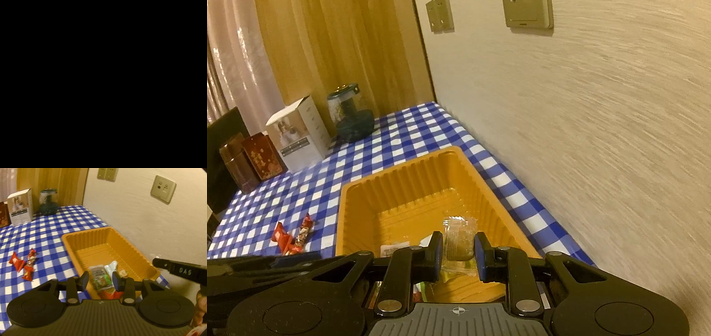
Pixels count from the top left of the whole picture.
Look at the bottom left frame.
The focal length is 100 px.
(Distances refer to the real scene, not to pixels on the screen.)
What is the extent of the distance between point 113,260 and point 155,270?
0.514 ft

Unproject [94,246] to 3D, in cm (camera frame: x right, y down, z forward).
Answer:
(-2.4, -1.4, 39.0)

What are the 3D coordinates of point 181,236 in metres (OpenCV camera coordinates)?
(0.276, -0.045, 0.240)

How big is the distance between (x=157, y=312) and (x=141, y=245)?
15.35 inches

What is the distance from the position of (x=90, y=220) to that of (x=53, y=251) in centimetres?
31.1

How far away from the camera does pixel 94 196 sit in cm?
58.3

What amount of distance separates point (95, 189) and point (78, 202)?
20.6cm

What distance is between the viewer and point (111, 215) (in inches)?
19.77

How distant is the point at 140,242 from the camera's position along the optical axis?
1.302 ft

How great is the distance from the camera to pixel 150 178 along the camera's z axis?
0.853ft

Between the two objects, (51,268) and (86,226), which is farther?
(86,226)

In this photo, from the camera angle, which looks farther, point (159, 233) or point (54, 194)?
point (54, 194)

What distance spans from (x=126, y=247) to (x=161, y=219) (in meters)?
0.174

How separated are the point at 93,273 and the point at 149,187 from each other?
373mm

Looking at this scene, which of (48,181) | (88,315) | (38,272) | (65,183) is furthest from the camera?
(65,183)

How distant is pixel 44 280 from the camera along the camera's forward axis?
240 millimetres

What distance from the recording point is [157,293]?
61 millimetres

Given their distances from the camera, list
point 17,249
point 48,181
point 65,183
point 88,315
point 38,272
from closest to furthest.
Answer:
point 88,315, point 38,272, point 17,249, point 48,181, point 65,183

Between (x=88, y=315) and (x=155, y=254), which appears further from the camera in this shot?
(x=155, y=254)

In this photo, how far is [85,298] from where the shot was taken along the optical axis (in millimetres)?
229

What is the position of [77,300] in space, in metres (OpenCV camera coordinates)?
(-0.016, 0.036, 0.061)

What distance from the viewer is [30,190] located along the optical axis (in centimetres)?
39.0

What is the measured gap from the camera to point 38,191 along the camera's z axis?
450 millimetres
